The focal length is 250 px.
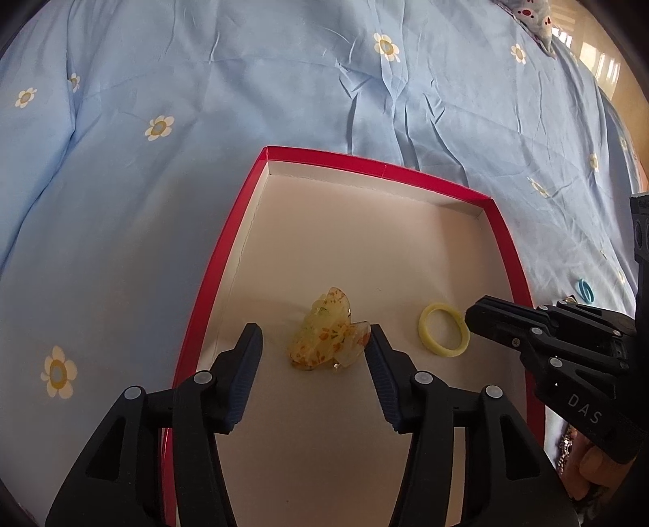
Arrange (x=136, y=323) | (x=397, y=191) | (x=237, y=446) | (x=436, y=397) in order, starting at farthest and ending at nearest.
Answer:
(x=397, y=191), (x=136, y=323), (x=237, y=446), (x=436, y=397)

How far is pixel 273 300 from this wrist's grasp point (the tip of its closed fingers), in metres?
0.030

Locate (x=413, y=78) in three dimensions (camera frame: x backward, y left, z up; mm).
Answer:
(-257, -141, 266)

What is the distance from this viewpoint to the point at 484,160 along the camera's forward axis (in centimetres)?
27.2

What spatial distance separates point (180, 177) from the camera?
0.696ft

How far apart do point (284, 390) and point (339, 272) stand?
78 millimetres

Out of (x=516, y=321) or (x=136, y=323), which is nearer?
(x=516, y=321)

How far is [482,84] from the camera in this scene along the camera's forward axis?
0.260 meters

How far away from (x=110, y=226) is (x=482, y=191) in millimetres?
399

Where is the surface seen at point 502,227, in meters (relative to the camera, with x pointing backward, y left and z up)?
(-0.169, -0.164, 0.034)

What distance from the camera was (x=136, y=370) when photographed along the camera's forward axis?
124 millimetres

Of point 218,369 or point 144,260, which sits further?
point 144,260

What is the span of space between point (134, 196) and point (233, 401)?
0.232 meters

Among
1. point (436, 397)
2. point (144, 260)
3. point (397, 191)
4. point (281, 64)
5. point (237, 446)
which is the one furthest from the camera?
point (281, 64)

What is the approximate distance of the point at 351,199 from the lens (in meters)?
0.187

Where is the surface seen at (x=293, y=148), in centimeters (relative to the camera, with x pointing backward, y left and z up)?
(-17.6, 1.5, 9.0)

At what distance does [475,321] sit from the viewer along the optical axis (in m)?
0.121

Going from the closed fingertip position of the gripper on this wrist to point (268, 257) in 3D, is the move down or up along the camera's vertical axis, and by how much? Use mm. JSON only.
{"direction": "up", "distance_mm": 41}

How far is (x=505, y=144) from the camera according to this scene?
0.949ft

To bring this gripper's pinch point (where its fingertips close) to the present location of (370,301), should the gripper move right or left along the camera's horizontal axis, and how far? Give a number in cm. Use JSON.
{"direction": "right", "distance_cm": 3.5}

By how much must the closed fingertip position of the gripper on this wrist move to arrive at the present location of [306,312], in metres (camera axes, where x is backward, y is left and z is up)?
(-0.010, 0.004, 0.009)

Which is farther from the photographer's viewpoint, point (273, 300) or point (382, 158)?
point (382, 158)

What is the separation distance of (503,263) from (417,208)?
0.089 m

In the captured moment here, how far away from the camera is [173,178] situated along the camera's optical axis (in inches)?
8.33

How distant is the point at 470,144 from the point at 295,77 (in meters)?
0.264

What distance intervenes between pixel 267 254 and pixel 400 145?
0.769 feet

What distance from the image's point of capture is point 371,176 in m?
0.187
